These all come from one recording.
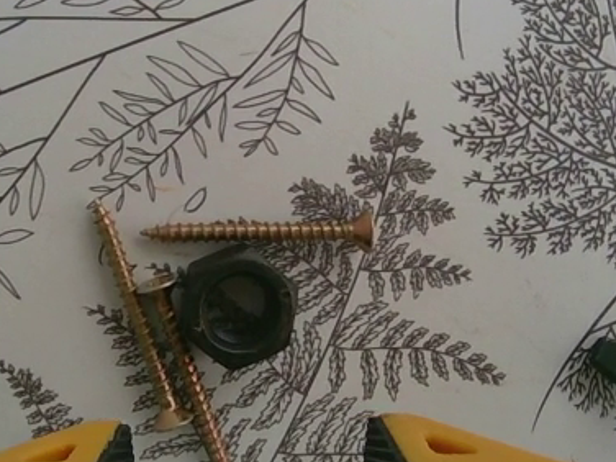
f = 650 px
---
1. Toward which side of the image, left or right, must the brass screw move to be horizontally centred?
Right.
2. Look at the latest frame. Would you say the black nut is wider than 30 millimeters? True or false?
False.
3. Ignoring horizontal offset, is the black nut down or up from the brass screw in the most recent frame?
Up.
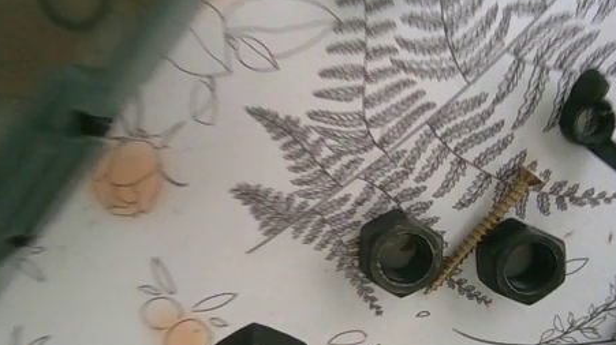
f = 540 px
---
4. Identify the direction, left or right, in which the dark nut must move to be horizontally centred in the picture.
Left.
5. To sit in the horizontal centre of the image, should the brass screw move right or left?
Left.
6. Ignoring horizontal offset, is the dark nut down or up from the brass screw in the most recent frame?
Down.
